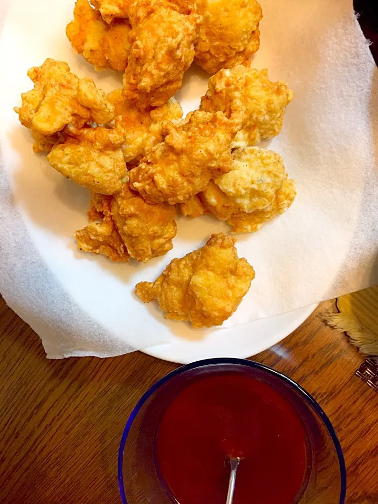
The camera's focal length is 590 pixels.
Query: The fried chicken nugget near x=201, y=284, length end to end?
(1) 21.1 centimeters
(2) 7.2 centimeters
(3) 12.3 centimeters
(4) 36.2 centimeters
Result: 2
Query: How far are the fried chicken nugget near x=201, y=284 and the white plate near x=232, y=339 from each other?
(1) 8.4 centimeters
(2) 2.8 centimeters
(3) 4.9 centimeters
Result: 3
